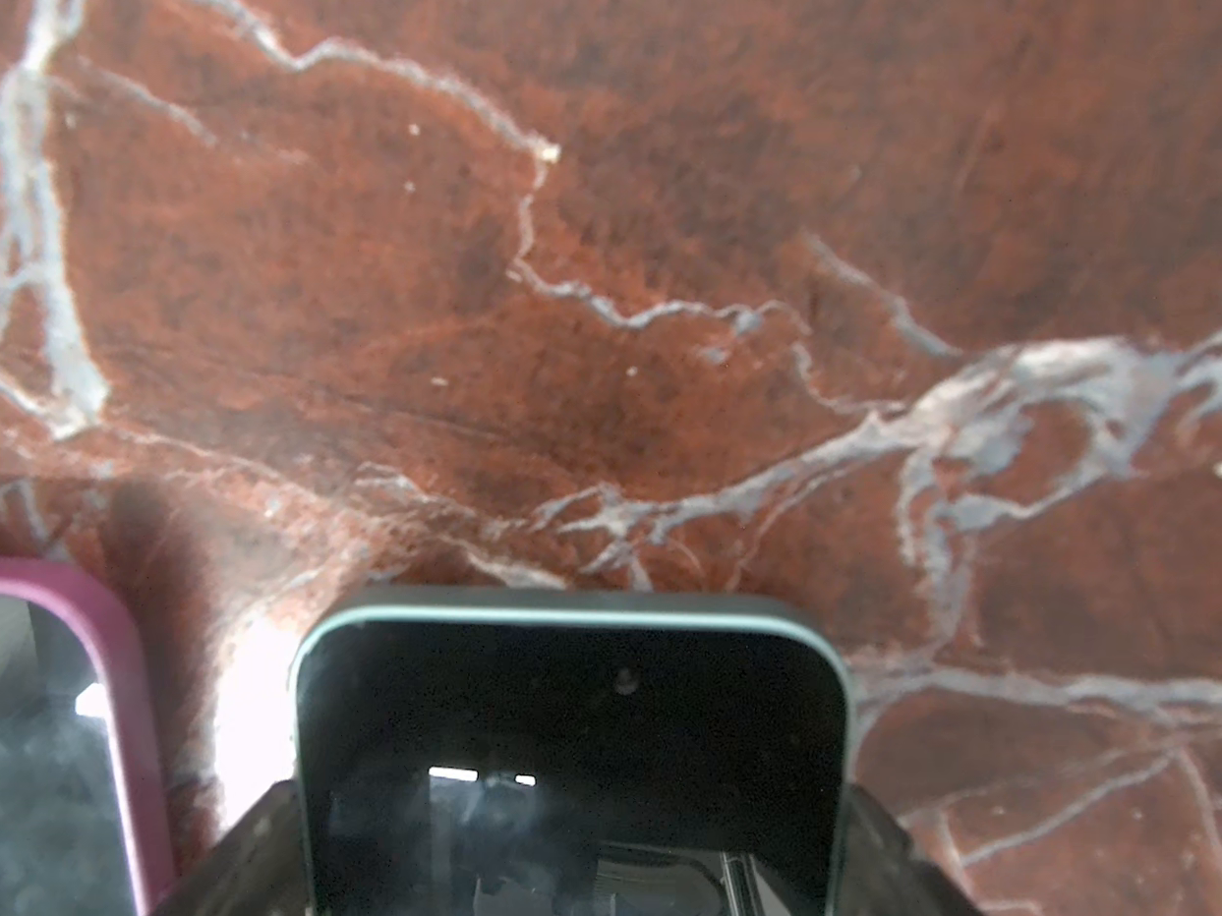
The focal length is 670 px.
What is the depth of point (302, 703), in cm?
8.4
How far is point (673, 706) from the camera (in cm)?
8.2
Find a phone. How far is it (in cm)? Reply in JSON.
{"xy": [577, 762], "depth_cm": 8.4}
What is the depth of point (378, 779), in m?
0.086
